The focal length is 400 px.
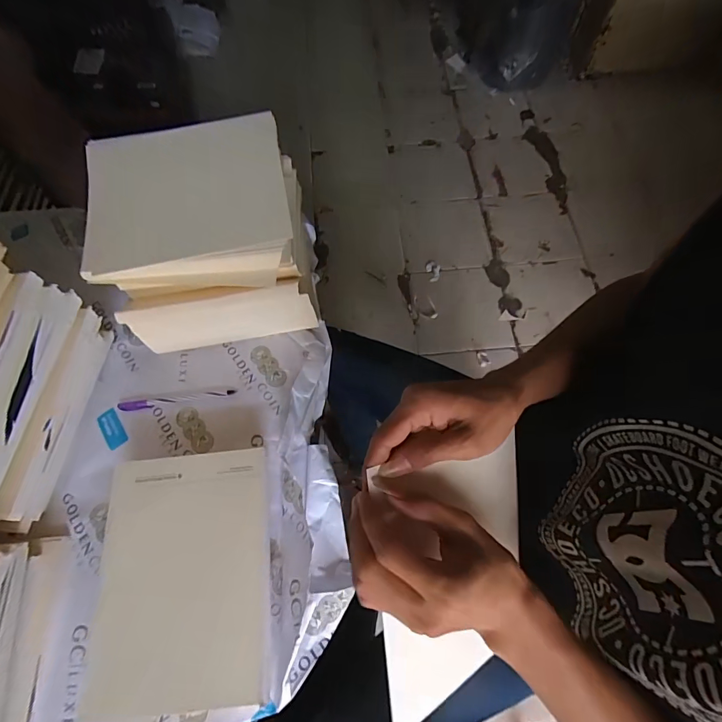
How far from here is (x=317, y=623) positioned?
0.42 metres

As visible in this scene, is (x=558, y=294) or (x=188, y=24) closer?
(x=558, y=294)

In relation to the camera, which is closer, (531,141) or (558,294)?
(558,294)

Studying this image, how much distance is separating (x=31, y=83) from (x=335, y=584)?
169.6 cm

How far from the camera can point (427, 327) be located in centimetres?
128.1

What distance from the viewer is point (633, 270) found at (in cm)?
134.9

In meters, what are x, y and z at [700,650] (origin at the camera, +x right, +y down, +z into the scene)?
(0.191, 0.163, 0.223)

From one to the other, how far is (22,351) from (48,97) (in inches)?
55.43

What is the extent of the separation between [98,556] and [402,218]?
4.468 ft

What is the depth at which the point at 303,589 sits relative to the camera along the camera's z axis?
39.5cm

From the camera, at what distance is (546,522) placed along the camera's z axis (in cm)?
36.1

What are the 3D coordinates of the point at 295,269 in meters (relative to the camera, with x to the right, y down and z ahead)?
(-0.079, -0.109, 0.474)

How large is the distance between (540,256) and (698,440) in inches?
51.38

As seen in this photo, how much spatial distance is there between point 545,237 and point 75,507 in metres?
1.52

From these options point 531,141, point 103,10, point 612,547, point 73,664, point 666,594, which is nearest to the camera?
point 666,594

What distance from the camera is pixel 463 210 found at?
4.876 feet

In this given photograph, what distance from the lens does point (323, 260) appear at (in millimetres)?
1365

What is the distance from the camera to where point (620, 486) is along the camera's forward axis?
0.30m

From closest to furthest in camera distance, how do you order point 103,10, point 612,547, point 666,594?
point 666,594
point 612,547
point 103,10

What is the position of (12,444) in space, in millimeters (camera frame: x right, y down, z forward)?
(-307, 73, 350)

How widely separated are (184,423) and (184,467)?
0.267 feet

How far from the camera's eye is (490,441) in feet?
0.94

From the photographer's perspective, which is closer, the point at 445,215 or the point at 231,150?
the point at 231,150
